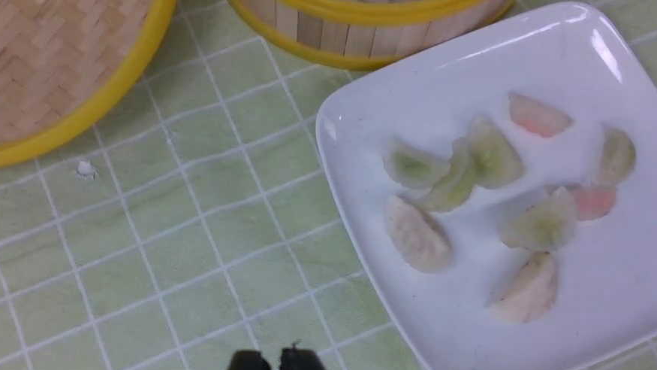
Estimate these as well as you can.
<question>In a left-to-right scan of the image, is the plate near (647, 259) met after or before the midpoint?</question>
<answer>After.</answer>
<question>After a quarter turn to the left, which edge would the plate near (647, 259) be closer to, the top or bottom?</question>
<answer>Top.</answer>
